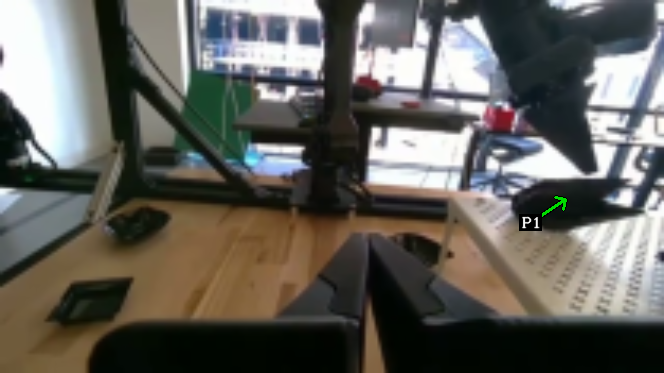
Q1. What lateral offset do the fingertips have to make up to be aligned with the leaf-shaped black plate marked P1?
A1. right by 18.5 cm

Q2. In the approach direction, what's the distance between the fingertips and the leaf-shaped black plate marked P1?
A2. 16.9 cm

